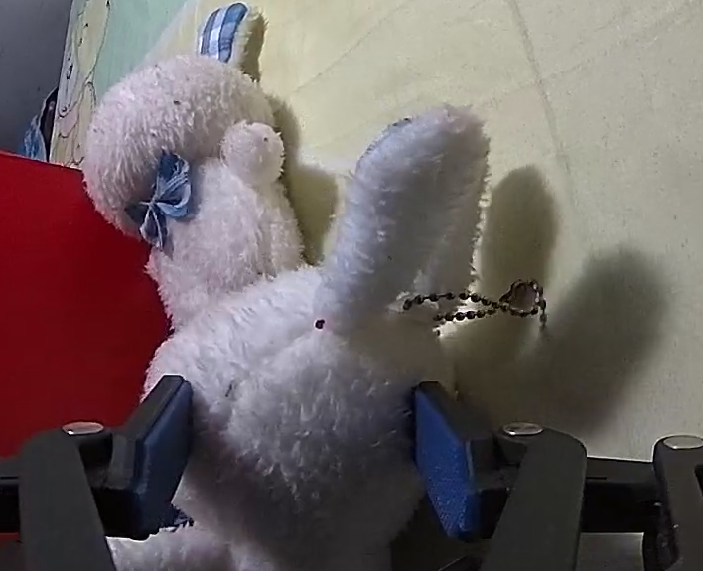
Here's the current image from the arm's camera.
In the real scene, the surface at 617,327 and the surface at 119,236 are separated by 9.0 inches, point to point.
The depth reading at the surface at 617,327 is 6.2 inches.
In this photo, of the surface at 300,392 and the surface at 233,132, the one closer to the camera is the surface at 300,392.
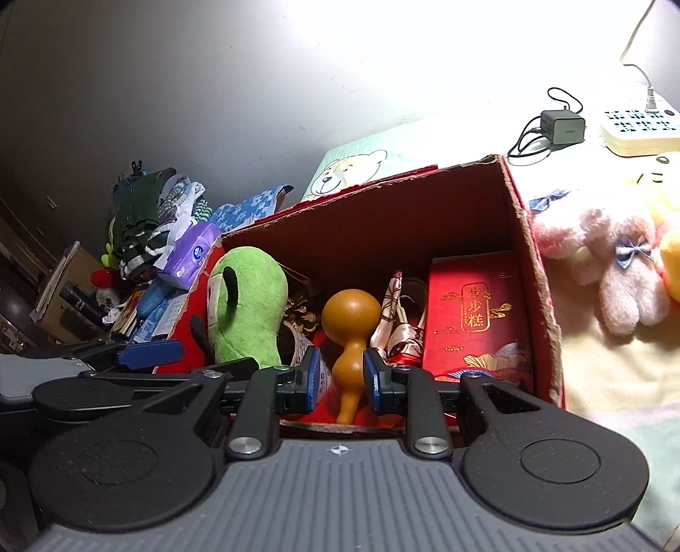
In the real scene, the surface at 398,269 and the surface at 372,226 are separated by 1.9 inches, point to point.
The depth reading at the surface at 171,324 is 21.8 inches.
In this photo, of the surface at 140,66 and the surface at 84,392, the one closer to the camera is the surface at 84,392.
